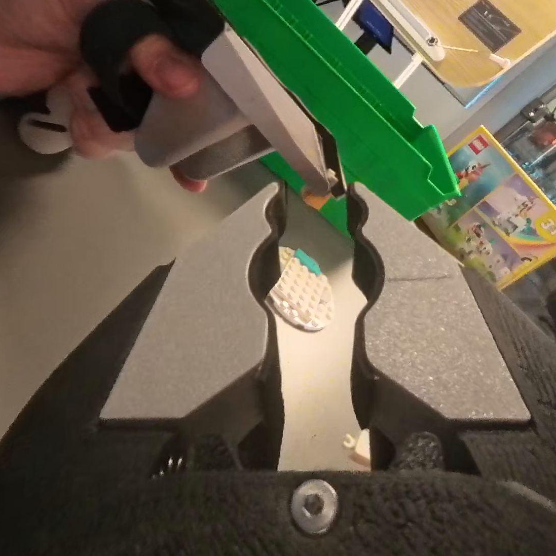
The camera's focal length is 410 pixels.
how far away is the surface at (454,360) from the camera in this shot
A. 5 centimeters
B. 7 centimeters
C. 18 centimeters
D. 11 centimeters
B. 7 centimeters
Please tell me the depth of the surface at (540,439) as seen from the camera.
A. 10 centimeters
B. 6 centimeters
B. 6 centimeters
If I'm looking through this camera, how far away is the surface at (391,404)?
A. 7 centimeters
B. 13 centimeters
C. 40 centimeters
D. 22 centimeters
A. 7 centimeters
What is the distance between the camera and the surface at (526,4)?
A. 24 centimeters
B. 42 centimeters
B. 42 centimeters
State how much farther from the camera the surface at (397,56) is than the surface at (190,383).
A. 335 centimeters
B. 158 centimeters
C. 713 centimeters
A. 335 centimeters
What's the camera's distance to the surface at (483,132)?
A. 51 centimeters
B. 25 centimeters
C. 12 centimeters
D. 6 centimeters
A. 51 centimeters
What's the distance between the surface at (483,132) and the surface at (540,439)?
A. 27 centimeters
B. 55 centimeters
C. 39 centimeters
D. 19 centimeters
B. 55 centimeters
